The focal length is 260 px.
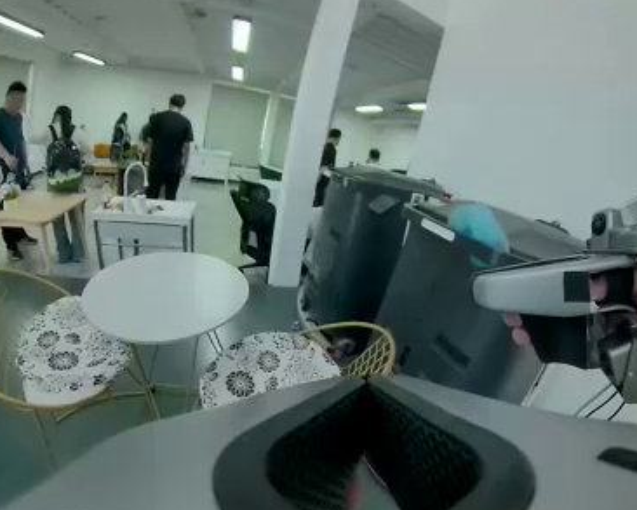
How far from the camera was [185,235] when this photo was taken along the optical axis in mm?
1938

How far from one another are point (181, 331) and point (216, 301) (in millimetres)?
153

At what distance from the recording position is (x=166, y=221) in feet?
6.098

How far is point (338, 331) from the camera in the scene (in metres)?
1.510

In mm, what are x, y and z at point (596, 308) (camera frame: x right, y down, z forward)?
(149, 33, 95)

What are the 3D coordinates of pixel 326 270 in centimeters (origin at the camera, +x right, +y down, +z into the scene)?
(4.3, 9.0, 150.9)

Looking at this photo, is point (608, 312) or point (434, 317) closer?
point (608, 312)

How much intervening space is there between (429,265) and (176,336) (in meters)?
0.730

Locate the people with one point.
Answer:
[169,143]

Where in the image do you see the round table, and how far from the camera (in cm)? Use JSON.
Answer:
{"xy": [166, 293], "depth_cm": 74.9}

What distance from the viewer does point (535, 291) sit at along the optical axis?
0.389ft

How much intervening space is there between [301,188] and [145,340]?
1.589 m

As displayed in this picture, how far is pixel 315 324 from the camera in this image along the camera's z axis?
1632mm

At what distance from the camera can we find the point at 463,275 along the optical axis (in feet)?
2.125

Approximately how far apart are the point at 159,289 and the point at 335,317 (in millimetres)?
942

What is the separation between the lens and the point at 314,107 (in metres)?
1.726

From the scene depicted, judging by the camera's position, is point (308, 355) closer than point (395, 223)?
Yes

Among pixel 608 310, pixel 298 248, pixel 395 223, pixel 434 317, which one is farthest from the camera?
pixel 298 248

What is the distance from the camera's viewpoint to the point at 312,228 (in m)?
2.164
